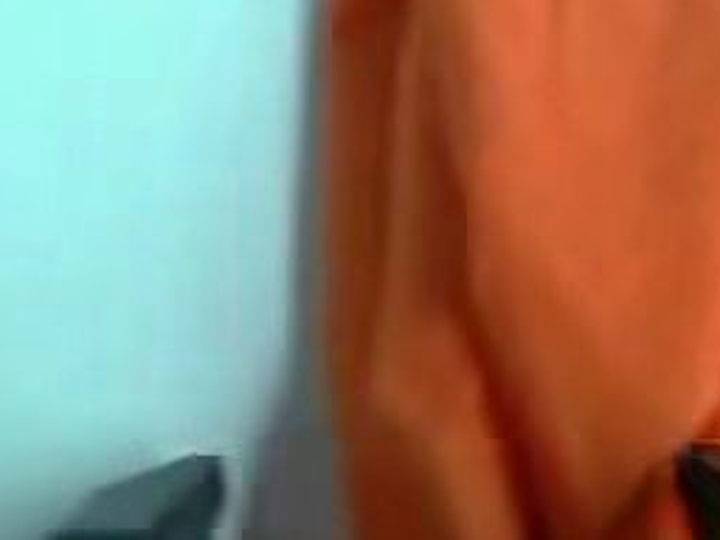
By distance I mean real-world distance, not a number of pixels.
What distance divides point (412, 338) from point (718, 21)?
0.05 m

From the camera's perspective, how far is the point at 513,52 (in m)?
0.12

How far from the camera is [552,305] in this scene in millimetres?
105

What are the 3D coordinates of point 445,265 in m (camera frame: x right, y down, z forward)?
(0.008, 0.000, 0.109)

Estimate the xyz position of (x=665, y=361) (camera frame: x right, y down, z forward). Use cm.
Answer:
(2.9, 0.9, 10.5)

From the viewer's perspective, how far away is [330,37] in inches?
5.28

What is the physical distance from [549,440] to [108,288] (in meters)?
0.05

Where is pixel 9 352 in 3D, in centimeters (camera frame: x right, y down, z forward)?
(-3.5, 0.8, 11.1)

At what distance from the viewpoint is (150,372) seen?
0.11 meters

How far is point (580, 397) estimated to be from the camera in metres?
0.10

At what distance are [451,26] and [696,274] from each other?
3.6 cm

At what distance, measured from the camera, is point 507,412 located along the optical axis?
102 millimetres

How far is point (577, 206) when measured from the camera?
0.365 feet

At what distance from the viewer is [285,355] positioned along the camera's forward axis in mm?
118

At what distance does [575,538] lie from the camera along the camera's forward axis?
0.10m
